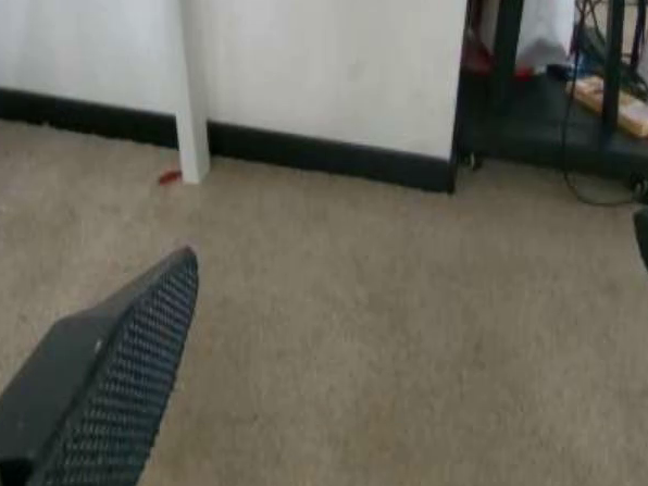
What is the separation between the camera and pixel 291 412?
0.586 meters

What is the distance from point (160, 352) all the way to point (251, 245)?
0.700 m

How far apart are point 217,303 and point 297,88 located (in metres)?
0.334

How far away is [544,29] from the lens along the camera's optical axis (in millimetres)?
973

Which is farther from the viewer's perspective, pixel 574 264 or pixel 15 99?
pixel 15 99

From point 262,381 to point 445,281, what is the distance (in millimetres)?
287

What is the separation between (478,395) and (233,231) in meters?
0.408

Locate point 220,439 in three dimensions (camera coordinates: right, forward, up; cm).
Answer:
(-10.5, 56.1, -15.1)

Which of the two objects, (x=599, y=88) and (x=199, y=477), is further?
(x=599, y=88)

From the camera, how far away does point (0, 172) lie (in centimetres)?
92.0

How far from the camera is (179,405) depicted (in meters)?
0.595

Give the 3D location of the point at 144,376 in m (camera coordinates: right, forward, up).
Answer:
(-0.032, 0.098, -0.018)

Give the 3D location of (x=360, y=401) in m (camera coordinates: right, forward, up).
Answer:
(0.042, 0.599, -0.133)

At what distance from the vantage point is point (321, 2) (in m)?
0.833

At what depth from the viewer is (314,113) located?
2.998ft

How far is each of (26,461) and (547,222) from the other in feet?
2.933

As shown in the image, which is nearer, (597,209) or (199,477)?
(199,477)

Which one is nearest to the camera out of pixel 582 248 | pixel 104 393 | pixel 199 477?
pixel 104 393

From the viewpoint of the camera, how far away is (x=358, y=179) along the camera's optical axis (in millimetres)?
935

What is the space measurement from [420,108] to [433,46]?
8.3cm

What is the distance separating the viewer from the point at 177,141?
98.6cm

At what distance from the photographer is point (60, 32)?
95.4cm

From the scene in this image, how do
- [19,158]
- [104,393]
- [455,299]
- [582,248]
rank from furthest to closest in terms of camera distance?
[19,158]
[582,248]
[455,299]
[104,393]
